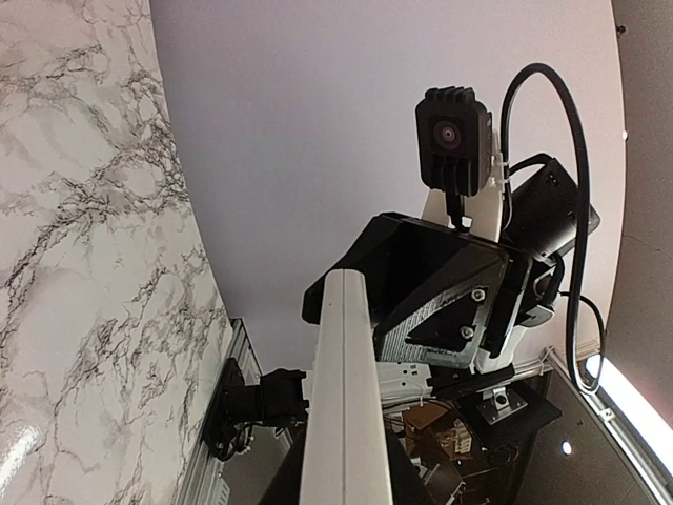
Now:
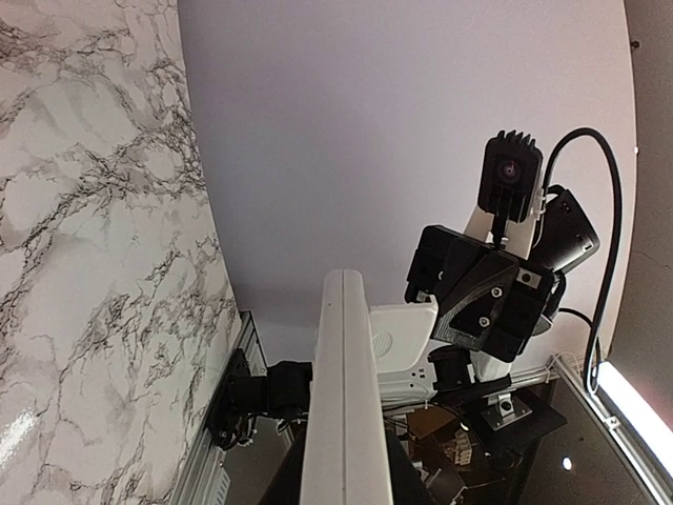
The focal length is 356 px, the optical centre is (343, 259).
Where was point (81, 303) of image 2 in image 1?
[69, 334]
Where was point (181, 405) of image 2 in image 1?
[176, 421]
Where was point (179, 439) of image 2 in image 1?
[176, 455]
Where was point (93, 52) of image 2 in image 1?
[63, 74]
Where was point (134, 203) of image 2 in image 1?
[115, 225]
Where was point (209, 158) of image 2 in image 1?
[189, 163]
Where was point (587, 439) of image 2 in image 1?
[585, 424]
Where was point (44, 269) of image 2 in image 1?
[29, 306]
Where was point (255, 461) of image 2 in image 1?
[253, 467]
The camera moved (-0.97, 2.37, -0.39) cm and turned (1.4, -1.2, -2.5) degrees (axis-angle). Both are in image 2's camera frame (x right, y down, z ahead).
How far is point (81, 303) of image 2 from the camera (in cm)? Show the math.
Same point in image 1: (69, 334)
Lens distortion: too large to triangulate
Depth ≈ 25.5 cm
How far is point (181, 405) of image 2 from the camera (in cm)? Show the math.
Same point in image 1: (176, 421)
Lens distortion: too large to triangulate
Depth ≈ 39.3 cm
